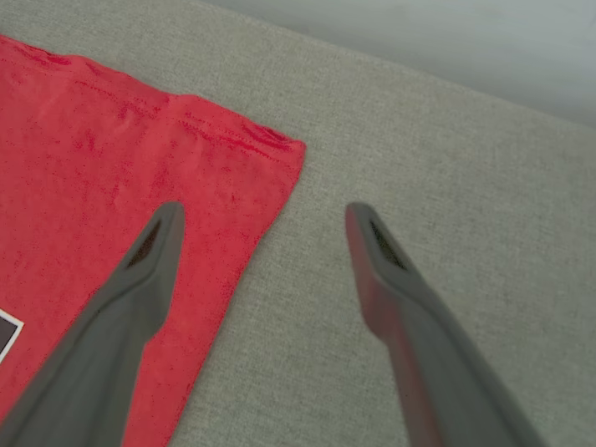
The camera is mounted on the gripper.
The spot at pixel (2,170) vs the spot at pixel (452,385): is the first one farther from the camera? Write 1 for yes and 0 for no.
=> 1
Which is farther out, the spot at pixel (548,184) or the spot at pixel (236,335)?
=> the spot at pixel (548,184)
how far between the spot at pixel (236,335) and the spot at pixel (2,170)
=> About 165 millimeters, straight-line.
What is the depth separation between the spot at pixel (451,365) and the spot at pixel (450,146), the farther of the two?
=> Close to 192 millimeters.
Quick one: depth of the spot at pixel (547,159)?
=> Roughly 271 millimeters from the viewpoint.
